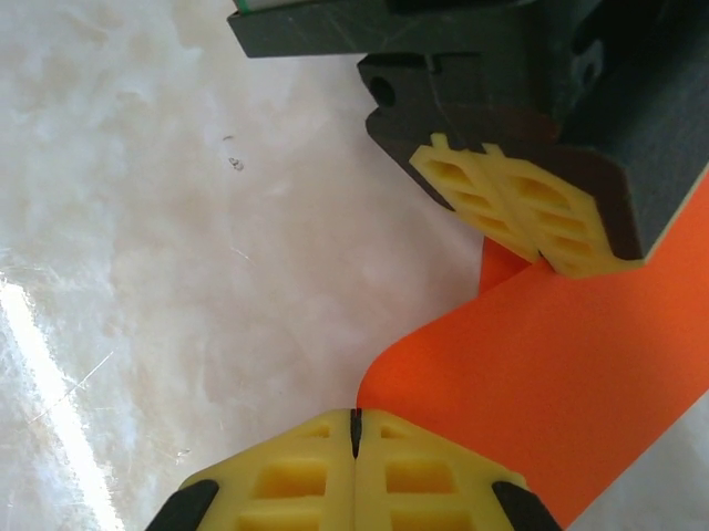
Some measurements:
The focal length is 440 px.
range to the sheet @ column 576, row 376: 14.7 centimeters
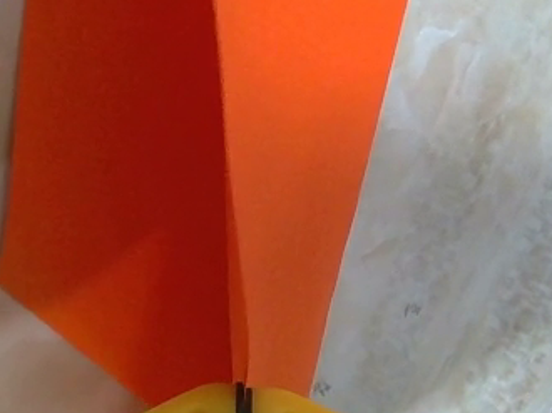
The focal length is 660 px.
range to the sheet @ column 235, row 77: 10.7 centimeters
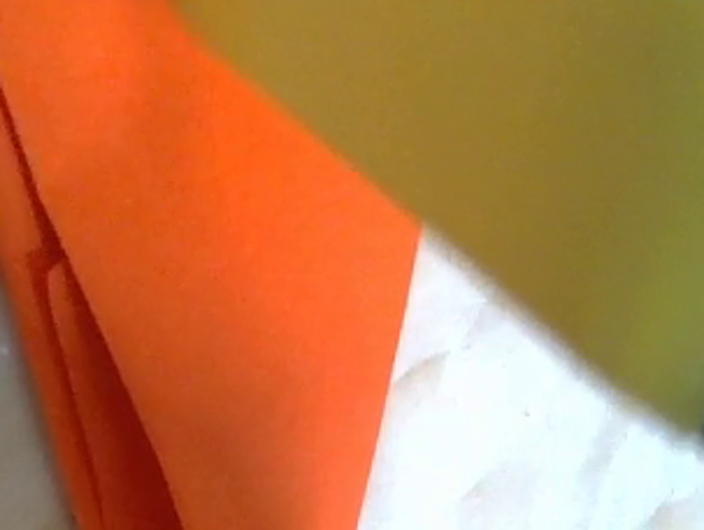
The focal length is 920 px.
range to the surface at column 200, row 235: 6.8 centimeters
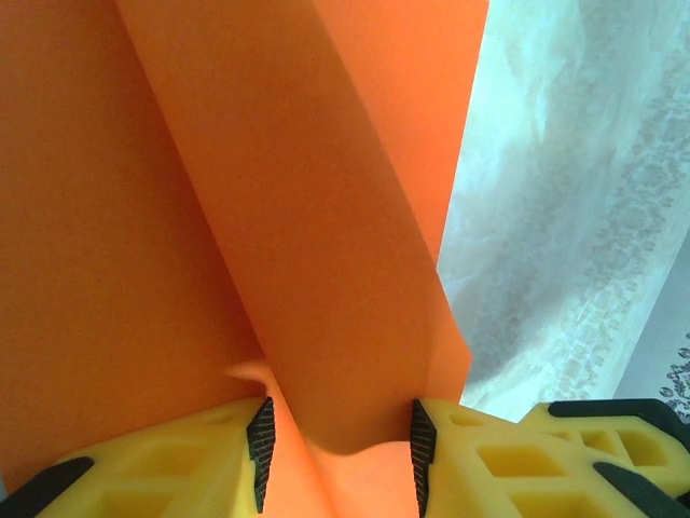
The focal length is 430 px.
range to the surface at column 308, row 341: 7.9 centimeters
